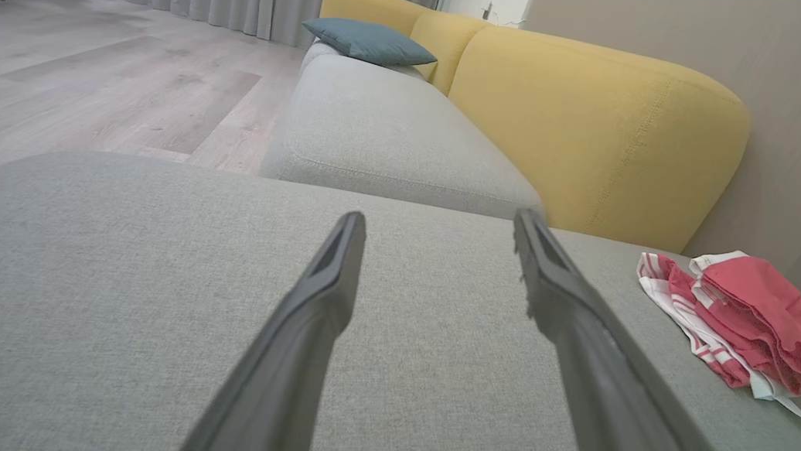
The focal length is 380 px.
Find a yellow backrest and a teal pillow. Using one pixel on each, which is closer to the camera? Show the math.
Yellow backrest: pixel (621, 131), depth ≈ 72.1 cm
Teal pillow: pixel (366, 42), depth ≈ 164.2 cm
Comparison: 72.1 < 164.2
Closer to the camera: yellow backrest
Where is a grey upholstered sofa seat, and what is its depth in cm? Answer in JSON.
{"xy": [373, 136], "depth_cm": 73.6}
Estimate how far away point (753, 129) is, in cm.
77.7
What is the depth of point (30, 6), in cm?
204.3
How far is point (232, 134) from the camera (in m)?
1.365
